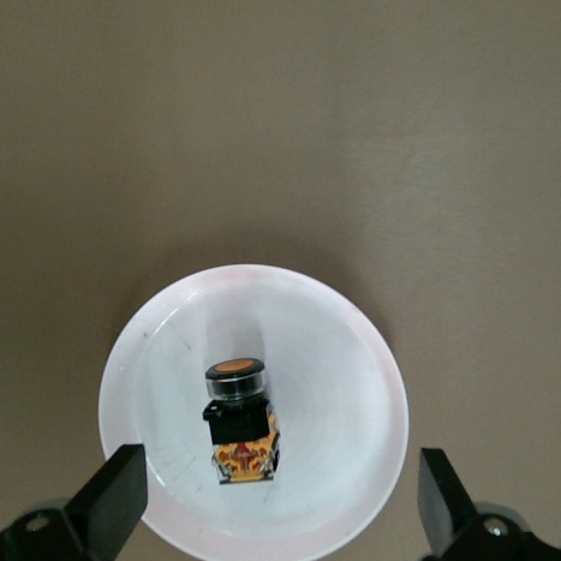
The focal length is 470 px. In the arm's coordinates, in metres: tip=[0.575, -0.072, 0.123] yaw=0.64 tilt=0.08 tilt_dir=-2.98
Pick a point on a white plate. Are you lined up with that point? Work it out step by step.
White plate: pixel (336, 393)
Going straight down, the gripper lands at: (311, 373)
Error right in the image ≈ 0.015 m
Error up in the image ≈ -0.013 m
Image right, in the arm's axes = (cos(yaw), sin(yaw)) = (cos(0.64), sin(0.64)) = (0.802, 0.597)
Image up, in the arm's axes = (-sin(yaw), cos(yaw)) = (-0.597, 0.802)
Move = error right · image right + error up · image up = 0.015 · (0.802, 0.597) + (-0.013) · (-0.597, 0.802) = (0.020, -0.001) m
Goal = tip + move = (0.575, -0.072) + (0.020, -0.001) = (0.595, -0.073) m
Distance to move = √(0.020² + (-0.001)²) = 0.02002 m
Lined up (within 0.02 m)? 0.02002 ≥ 0.02, so no
